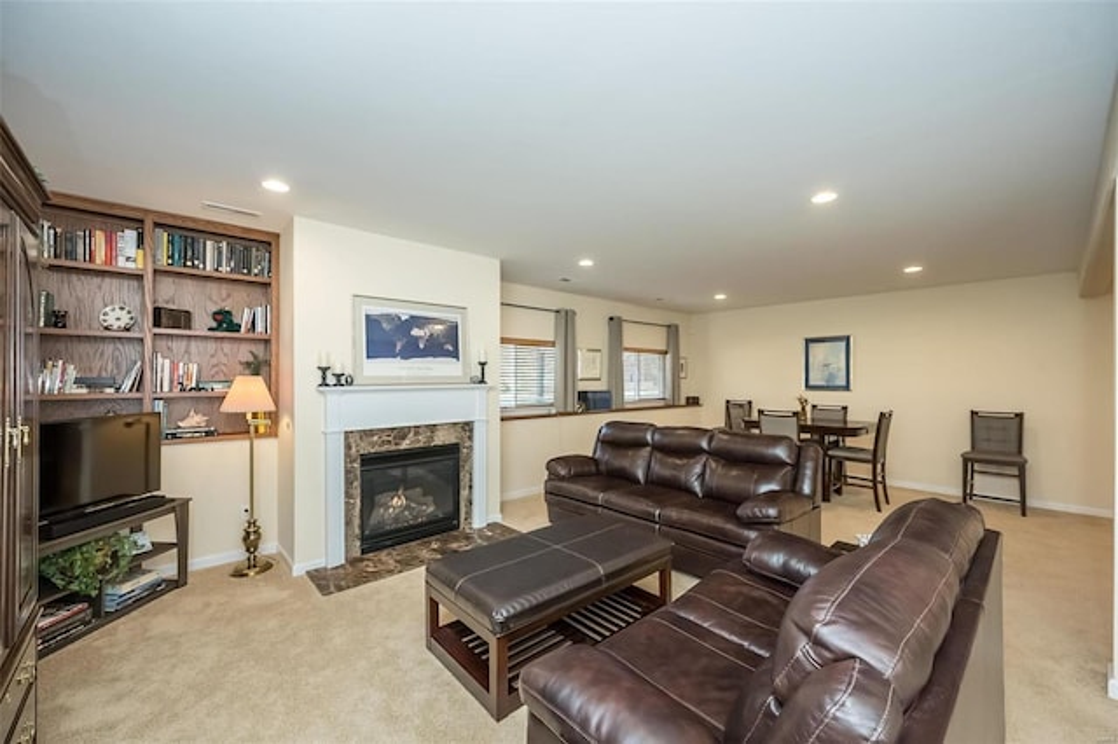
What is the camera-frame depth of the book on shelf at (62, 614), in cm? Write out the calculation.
Edges: (36, 625), (91, 610)
Actual span parallel to the image plane ≈ 29.3 cm
Apparent span = √((91 − 36)² + (625 − 610)²) = 57 px
Focal length ≈ 480 px
Depth = focal length × actual span ÷ apparent span = 480 × 29.3 ÷ 57 = 246.7 cm
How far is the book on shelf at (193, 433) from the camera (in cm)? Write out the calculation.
Edges: (163, 434), (216, 431)
Actual span parallel to the image plane ≈ 38.2 cm
Apparent span = √((216 − 163)² + (434 − 431)²) = 53 px
Depth = focal length × actual span ÷ apparent span = 480 × 38.2 ÷ 53 = 346.0 cm
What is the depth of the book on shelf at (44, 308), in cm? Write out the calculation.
Edges: (45, 290), (45, 327)
Actual span parallel to the image plane ≈ 22.9 cm
Apparent span = 327 − 290 = 37 px
Depth = focal length × actual span ÷ apparent span = 480 × 22.9 ÷ 37 = 297.1 cm
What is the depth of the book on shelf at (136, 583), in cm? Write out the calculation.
Edges: (104, 591), (162, 576)
Actual span parallel to the image plane ≈ 35.7 cm
Apparent span = √((162 − 104)² + (591 − 576)²) = 60 px
Depth = focal length × actual span ÷ apparent span = 480 × 35.7 ÷ 60 = 285.6 cm
